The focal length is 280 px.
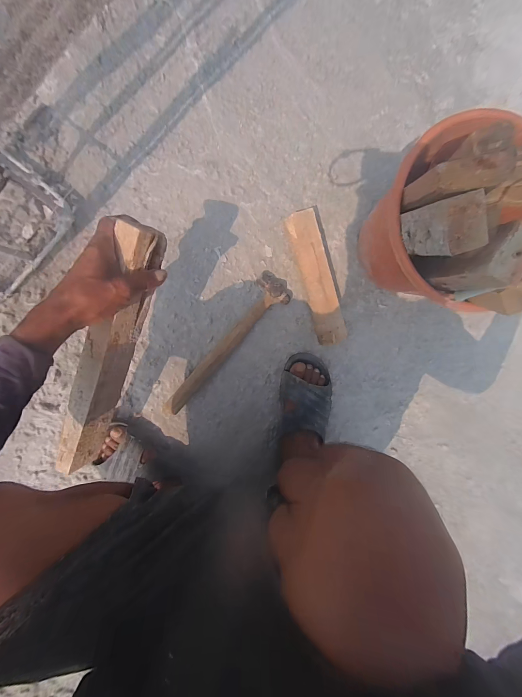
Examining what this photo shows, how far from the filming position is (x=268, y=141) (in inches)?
23.00

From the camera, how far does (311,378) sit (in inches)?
23.58

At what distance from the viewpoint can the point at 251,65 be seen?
22.68 inches

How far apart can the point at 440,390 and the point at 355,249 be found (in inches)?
15.34

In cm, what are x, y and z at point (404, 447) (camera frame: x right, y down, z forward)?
(34.7, 23.8, 68.7)

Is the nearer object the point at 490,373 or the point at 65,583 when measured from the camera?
the point at 65,583

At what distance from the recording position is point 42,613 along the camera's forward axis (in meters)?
0.183

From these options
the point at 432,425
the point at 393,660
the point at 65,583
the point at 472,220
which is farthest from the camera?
the point at 432,425

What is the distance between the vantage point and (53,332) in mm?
282

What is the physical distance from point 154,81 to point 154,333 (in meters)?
0.478

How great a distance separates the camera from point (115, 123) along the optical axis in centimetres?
53.5

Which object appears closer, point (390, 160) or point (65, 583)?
point (65, 583)

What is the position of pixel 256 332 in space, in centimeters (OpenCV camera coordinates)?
(-0.9, -3.6, 62.3)

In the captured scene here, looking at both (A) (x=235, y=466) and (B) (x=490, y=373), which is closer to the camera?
(A) (x=235, y=466)

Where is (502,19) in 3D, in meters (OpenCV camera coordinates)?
(0.522, -0.710, 0.614)

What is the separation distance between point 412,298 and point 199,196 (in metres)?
0.507

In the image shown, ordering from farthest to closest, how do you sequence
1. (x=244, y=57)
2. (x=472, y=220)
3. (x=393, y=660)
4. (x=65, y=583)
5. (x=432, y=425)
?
(x=432, y=425) > (x=244, y=57) > (x=472, y=220) > (x=65, y=583) > (x=393, y=660)

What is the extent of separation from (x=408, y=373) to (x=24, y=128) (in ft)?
3.010

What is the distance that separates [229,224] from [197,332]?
23.1 cm

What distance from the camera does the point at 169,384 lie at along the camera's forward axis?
23.43 inches

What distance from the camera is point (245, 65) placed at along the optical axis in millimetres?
575

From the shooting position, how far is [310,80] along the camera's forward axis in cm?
58.7

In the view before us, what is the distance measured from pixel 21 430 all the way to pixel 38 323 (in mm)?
439
